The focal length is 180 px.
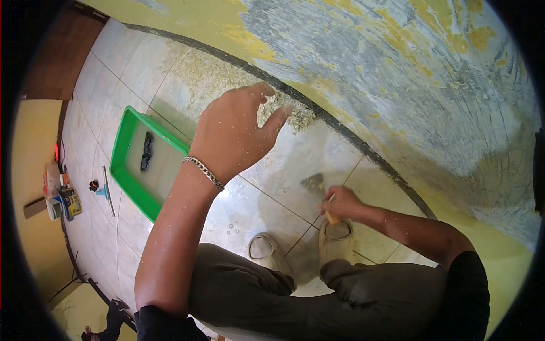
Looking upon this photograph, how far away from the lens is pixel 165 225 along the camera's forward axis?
0.144 metres

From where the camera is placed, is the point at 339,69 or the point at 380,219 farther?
the point at 380,219

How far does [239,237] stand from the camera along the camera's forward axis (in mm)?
587

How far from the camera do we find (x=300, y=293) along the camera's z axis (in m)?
0.564

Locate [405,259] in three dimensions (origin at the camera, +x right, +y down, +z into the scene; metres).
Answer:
(0.552, 0.386, 0.549)

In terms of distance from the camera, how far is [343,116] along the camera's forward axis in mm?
370

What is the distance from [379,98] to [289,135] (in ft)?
1.160

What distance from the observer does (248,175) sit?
0.558 meters

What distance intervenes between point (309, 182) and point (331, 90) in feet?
0.985

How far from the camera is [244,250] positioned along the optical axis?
1.932ft

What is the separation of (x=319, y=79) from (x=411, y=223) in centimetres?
32.0

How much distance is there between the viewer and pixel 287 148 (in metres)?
0.536

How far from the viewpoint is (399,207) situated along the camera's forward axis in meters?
0.535

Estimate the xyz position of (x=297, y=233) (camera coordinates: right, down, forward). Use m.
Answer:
(0.061, 0.212, 0.575)

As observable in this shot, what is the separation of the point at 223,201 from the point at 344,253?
44.3 centimetres

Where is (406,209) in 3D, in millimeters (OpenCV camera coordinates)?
(488, 146, 533)

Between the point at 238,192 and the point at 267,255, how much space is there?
23.2 cm

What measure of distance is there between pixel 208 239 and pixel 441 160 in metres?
0.730

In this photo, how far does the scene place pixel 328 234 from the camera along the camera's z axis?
0.517m

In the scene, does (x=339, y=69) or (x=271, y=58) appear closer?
(x=339, y=69)
